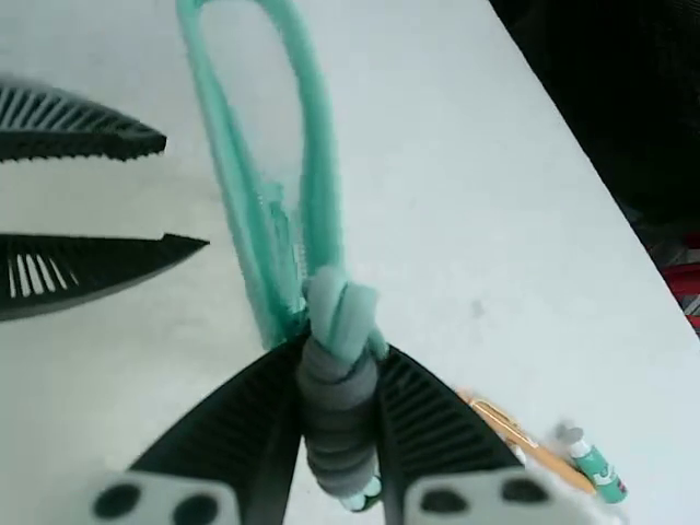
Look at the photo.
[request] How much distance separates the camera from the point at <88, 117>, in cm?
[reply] 16.0 cm
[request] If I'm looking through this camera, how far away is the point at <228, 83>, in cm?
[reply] 35.3 cm
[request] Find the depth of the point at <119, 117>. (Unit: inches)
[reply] 6.6 in
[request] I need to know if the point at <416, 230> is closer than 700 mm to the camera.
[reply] yes
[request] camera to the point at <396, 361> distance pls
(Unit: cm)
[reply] 11.3 cm
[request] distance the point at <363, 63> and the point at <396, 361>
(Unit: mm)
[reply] 331 mm
